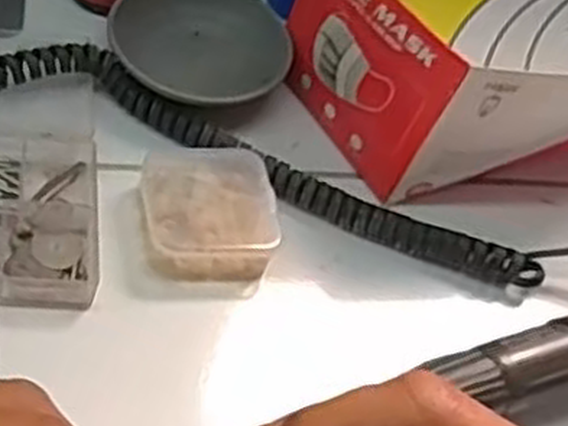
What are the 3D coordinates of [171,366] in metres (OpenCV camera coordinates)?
(-0.047, 0.063, 0.384)

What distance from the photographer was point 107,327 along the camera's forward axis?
374 millimetres

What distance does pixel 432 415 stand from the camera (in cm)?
22.2

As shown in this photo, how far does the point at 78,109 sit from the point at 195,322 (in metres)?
0.117

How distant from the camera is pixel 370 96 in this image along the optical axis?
17.12 inches

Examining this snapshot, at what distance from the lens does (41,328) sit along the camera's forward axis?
1.180 feet

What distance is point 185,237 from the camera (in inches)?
15.69

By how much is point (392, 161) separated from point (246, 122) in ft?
0.236

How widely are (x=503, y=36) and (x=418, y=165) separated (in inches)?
3.55

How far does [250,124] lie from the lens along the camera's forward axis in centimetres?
46.1

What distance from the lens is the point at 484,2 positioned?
489mm

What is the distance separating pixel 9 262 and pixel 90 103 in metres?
0.101

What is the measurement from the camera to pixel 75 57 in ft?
1.409

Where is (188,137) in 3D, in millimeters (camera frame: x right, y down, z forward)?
(-44, -35, 432)

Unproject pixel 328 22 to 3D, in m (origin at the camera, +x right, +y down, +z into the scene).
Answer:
(0.019, -0.088, 0.440)

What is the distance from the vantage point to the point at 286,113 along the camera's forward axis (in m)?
0.466

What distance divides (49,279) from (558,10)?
0.292 m
